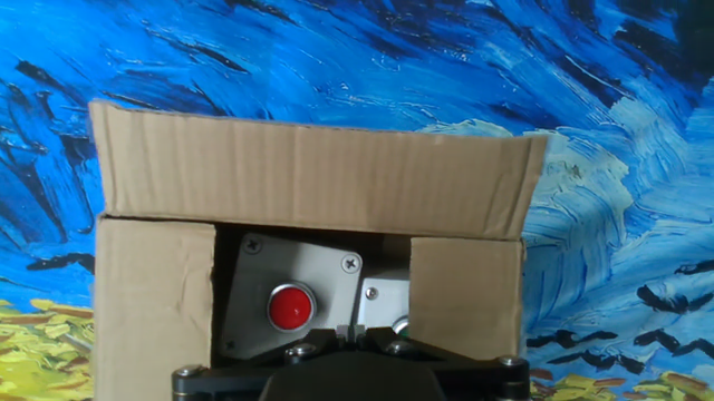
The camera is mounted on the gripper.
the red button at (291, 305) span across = 2.4 cm
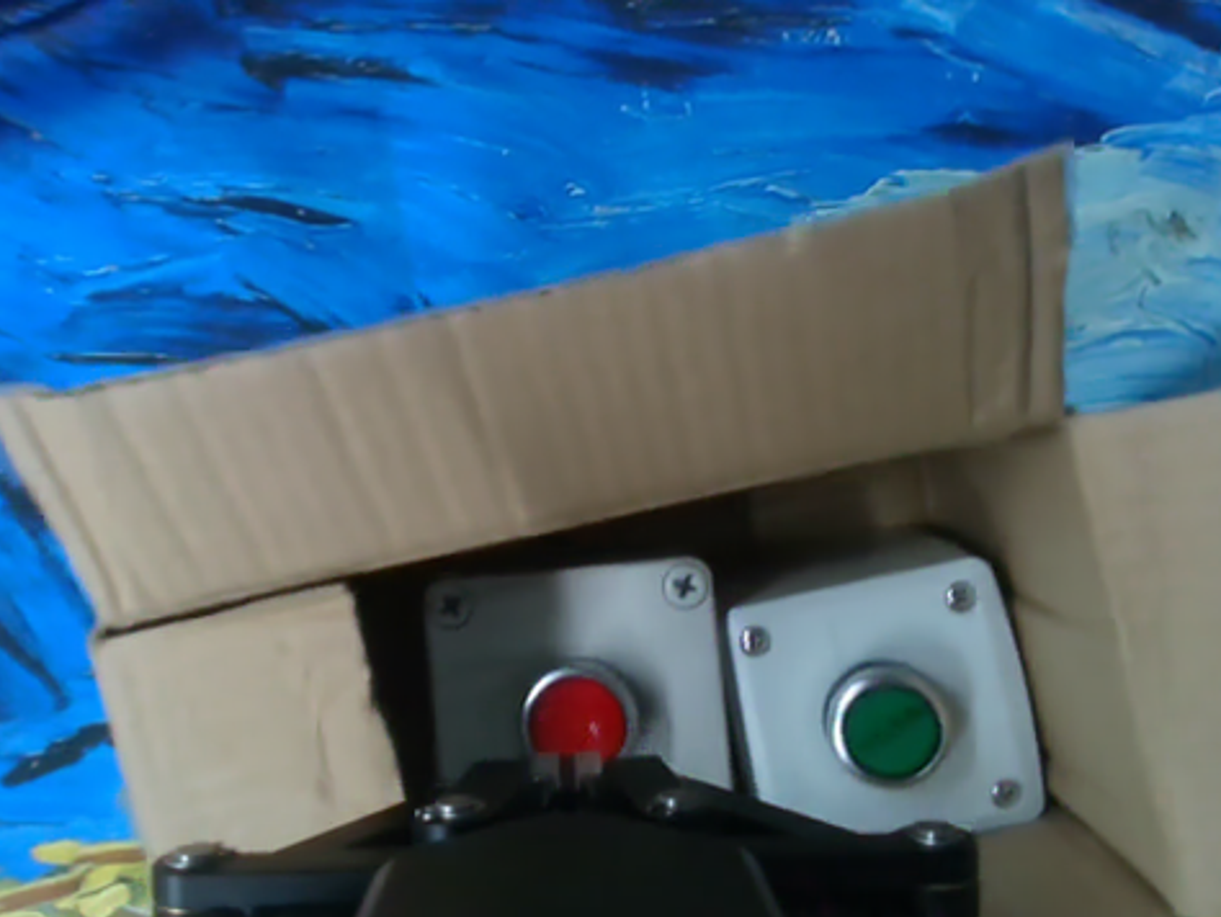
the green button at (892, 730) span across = 2.4 cm
